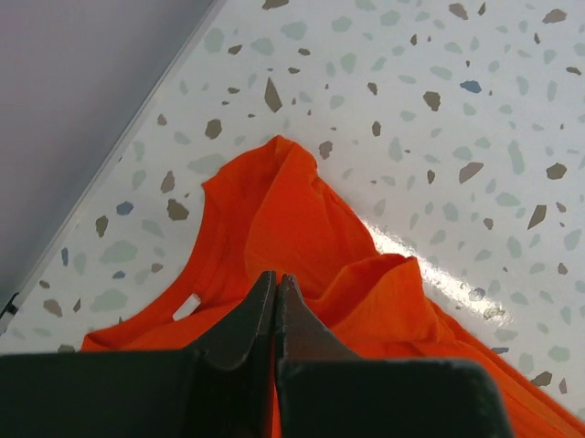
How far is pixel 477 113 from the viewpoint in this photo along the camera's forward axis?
12.81 inches

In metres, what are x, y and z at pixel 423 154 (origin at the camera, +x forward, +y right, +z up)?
(0.324, 0.114, 0.061)

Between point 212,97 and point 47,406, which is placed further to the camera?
point 212,97

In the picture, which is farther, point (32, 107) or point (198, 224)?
point (198, 224)

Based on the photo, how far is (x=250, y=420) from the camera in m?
0.06

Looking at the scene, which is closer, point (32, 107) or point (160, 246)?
point (32, 107)

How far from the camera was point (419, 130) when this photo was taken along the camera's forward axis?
1.066ft

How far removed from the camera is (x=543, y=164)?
32.4 centimetres

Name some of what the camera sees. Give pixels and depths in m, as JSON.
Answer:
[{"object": "orange cloth", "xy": [274, 210], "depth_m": 0.304}]

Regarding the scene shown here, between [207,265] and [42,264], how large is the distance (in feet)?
0.51

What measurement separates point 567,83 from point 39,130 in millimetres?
454

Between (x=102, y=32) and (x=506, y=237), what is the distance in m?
0.38

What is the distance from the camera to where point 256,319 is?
9.4 centimetres

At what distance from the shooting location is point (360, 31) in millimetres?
328

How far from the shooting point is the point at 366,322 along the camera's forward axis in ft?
0.94

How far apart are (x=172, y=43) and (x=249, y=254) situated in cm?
21.1

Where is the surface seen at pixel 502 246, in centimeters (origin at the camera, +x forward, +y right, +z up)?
(32.1, 18.5, -2.3)

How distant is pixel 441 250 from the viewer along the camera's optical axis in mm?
321
